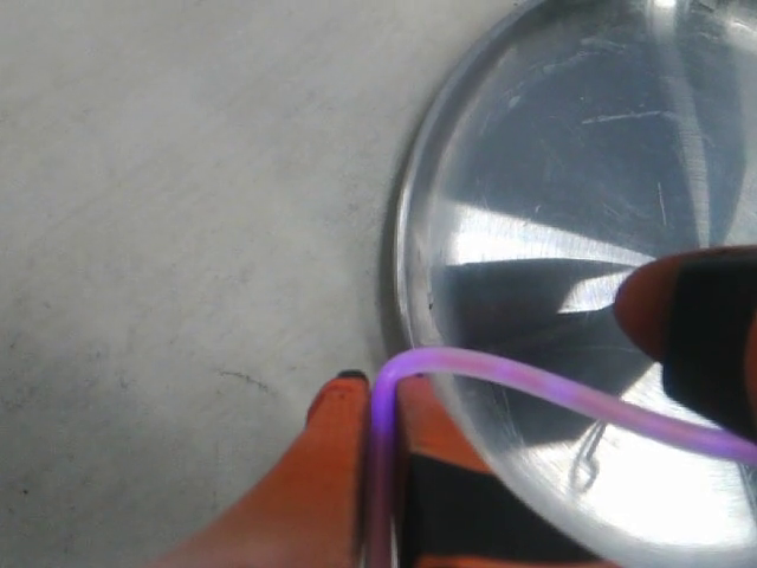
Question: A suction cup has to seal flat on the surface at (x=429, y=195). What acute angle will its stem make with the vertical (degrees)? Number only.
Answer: 28

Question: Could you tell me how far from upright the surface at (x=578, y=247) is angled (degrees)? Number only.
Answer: 90

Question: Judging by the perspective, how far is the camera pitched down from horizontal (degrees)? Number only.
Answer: 79

